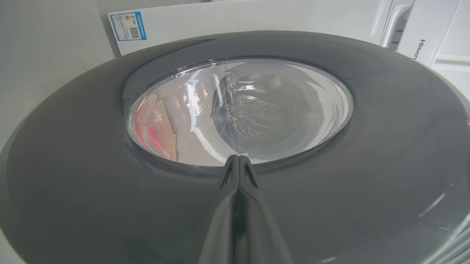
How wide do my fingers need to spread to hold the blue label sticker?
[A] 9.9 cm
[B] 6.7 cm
B
